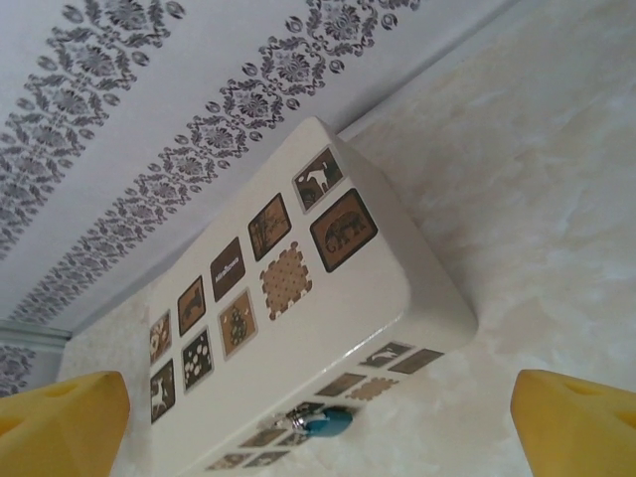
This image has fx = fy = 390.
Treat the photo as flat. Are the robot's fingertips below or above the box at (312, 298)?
In the photo, the robot's fingertips are below the box at (312, 298).
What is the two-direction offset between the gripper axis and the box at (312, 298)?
You'd move 0.3 cm to the left and 5.5 cm down.
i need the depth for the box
It's roughly 22.6 cm from the lens.
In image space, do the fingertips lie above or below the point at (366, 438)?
In the camera image, the fingertips are above the point at (366, 438).
